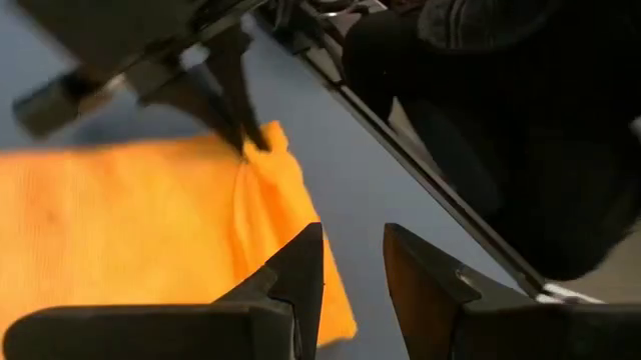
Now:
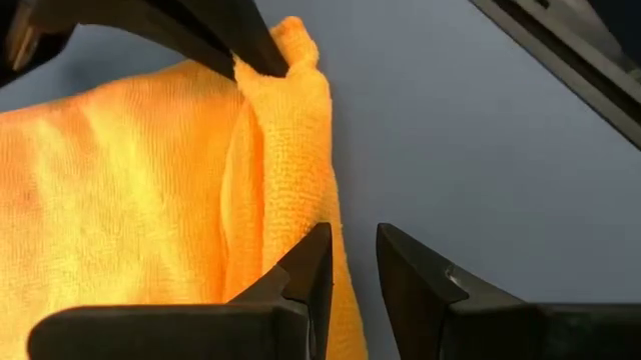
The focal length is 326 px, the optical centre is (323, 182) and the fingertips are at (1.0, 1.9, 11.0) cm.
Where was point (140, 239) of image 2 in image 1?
[162, 252]
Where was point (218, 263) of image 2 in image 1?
[235, 271]
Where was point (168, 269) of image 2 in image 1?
[186, 274]
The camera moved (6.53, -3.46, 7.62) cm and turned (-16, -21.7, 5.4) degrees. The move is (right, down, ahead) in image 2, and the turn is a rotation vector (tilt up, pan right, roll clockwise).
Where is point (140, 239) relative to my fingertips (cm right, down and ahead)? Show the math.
In image 1: (162, 252)
Lens distortion: small
Without the rotation = (162, 252) rotated by (16, 21.7, -5.4) degrees = (301, 164)
Disparity in x = 301 − 140 = 161 px
Pixels from centre = 301 − 323 = -22 px
Depth = (focal length × move right − pixels from centre × move ahead) / disparity = (326 × 6.53 − (-22) × 7.62) / 161 = (2128.78 − (-167.64)) / 161 = 2296.42 / 161 = 14.3 cm
Right of the camera = (x − centre x) × depth / focal length = (140 − 323) × 14.3 / 326 = -8.0 cm
Down from the camera = (y − centre y) × depth / focal length = (239 − 182) × 14.3 / 326 = 2.5 cm
From the fingertips = (right, down, depth) − fingertips = (-8.0, 2.5, 14.3) − (1.0, 1.9, 11.0) = (-9.0, 0.6, 3.3) cm
Is that point where the fingertips would close? no
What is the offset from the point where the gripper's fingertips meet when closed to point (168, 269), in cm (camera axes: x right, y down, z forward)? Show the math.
In image 1: (186, 274)
Lens distortion: small
Without the rotation = (186, 274) rotated by (16, 21.7, -5.4) degrees = (324, 182)
Disparity in x = 324 − 168 = 156 px
Pixels from centre = 324 − 323 = 1 px
Depth = (focal length × move right − pixels from centre × move ahead) / disparity = (326 × 6.53 − 1 × 7.62) / 156 = (2128.78 − 7.62) / 156 = 2121.16 / 156 = 13.6 cm
Right of the camera = (x − centre x) × depth / focal length = (168 − 323) × 13.6 / 326 = -6.5 cm
Down from the camera = (y − centre y) × depth / focal length = (269 − 182) × 13.6 / 326 = 3.6 cm
From the fingertips = (right, down, depth) − fingertips = (-6.5, 3.6, 13.6) − (1.0, 1.9, 11.0) = (-7.5, 1.7, 2.6) cm
Is that point where the fingertips would close? no
